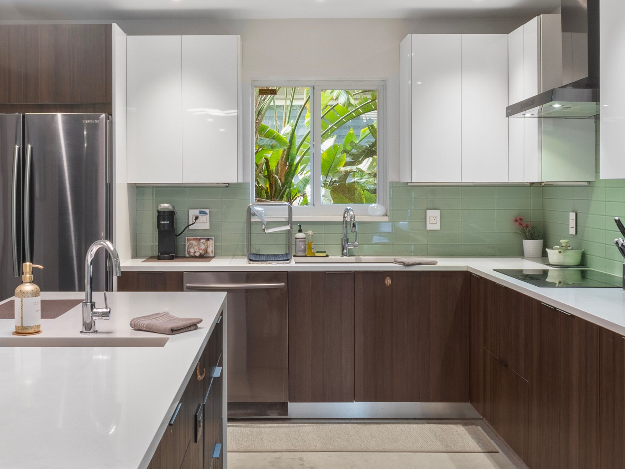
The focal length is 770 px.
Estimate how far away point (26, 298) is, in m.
2.329
